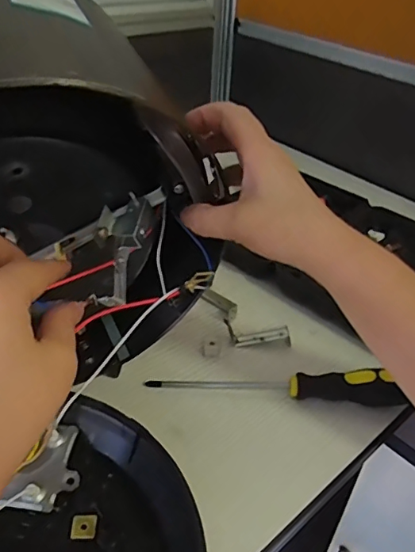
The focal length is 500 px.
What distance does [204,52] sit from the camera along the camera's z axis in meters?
0.883

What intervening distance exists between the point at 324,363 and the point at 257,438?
0.314 ft

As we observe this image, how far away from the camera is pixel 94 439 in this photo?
351 millimetres

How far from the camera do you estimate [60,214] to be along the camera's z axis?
0.322 meters

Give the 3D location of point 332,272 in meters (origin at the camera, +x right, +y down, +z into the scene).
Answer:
(0.075, -0.002, 0.299)

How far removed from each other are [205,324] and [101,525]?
8.37 inches

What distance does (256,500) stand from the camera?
0.341 m

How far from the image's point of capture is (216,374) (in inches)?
16.70

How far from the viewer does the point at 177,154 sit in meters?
0.302

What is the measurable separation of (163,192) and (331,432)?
0.225 metres

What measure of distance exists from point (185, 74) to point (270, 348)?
24.55 inches

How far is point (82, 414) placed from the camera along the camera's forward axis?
0.360 m

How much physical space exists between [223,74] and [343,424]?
0.698 metres

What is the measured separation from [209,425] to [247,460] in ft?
0.134

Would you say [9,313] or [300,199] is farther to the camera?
[300,199]

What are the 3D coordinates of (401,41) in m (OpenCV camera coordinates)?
(0.305, -0.366, 0.795)

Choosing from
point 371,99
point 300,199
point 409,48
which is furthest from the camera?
point 409,48

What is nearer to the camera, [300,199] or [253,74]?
[300,199]

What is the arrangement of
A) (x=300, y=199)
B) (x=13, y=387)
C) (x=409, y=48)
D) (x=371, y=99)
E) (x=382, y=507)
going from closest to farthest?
(x=13, y=387) < (x=300, y=199) < (x=382, y=507) < (x=371, y=99) < (x=409, y=48)

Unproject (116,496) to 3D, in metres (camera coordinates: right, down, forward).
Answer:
(-0.060, 0.146, 0.323)

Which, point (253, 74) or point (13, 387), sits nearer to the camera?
point (13, 387)

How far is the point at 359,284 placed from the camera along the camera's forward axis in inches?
11.70

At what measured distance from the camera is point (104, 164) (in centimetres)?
30.5
